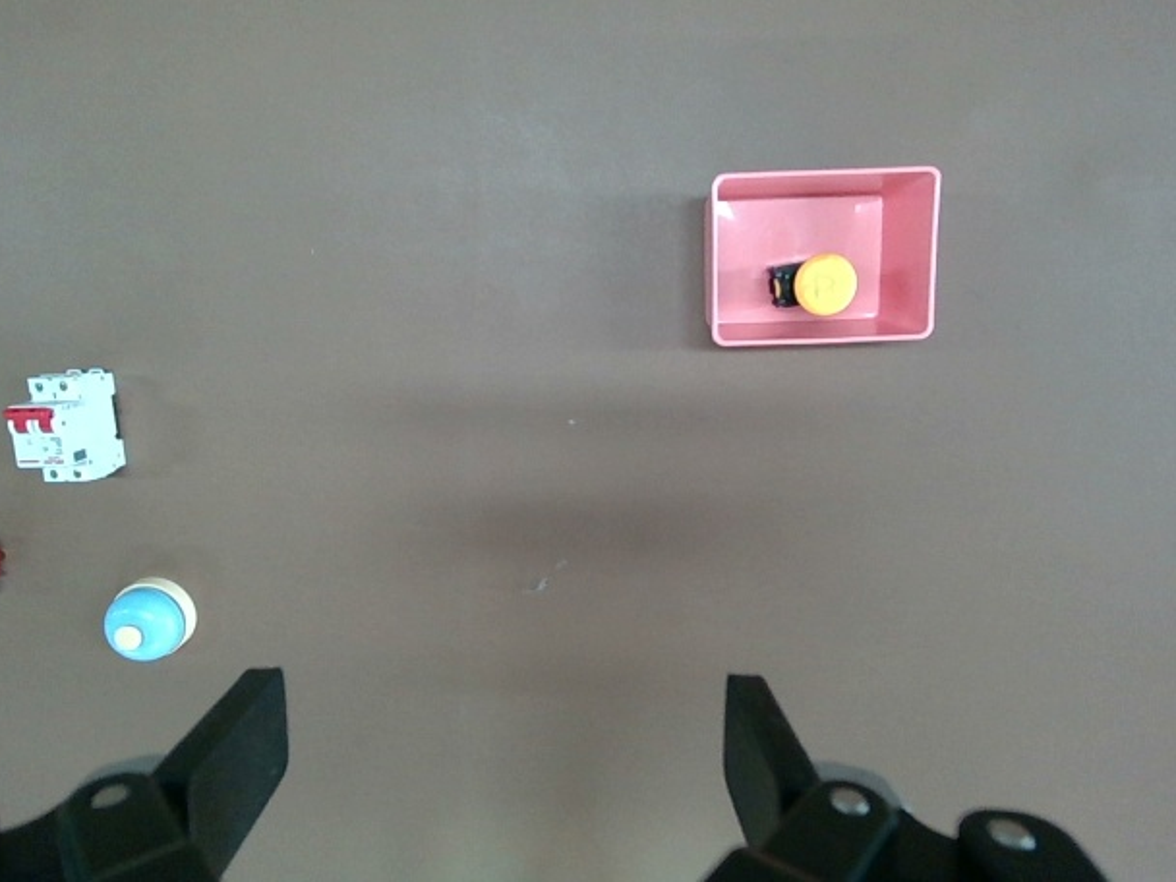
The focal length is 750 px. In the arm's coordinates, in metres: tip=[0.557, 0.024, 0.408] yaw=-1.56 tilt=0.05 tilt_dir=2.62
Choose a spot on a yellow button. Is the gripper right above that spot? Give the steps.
Yellow button: at (824, 283)
Going straight down, the gripper lands at: (556, 412)
Offset right in the image ≈ 0.172 m
Offset up in the image ≈ 0.093 m
Image right, in the arm's axes = (cos(yaw), sin(yaw)) = (cos(-1.56), sin(-1.56)) = (0.011, -1.000)
Image up, in the arm's axes = (-sin(yaw), cos(yaw)) = (1.000, 0.011)
Move = offset right × image right + offset up × image up = 0.172 × (0.011, -1.000) + 0.093 × (1.000, 0.011) = (0.095, -0.171) m
New position = tip + move = (0.557, 0.024) + (0.095, -0.171) = (0.652, -0.147) m
Length of the move = √(0.095² + (-0.171)²) = 0.196 m
Lined up (within 0.02 m)? 0.196 ≥ 0.02, so no
